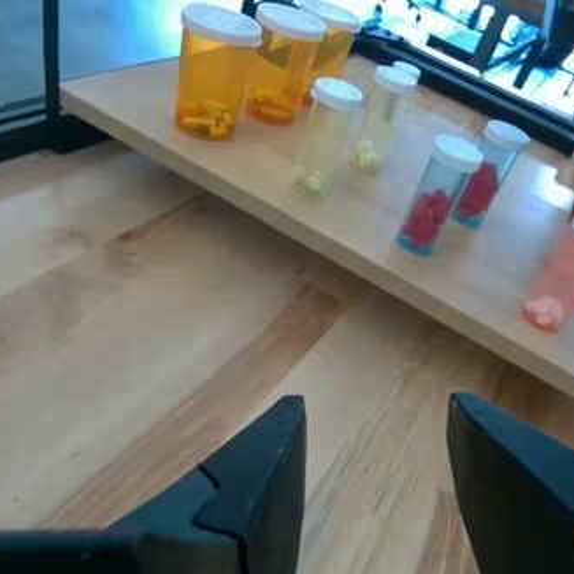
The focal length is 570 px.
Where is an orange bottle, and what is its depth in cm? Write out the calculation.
Pixel: (241, 72)
Edge pixels: (180, 63), (247, 82)
Size in pixels = sqrt((247 - 180)^2 + (82 - 63)^2) = 70 px
True size ≈ 3.8 cm
Distance from the camera = focal length * true size / size in pixels = 570 * 3.8 / 70 = 30.9 cm
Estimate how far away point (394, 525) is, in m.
0.23
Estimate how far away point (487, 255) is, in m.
0.34
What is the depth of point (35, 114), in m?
0.34
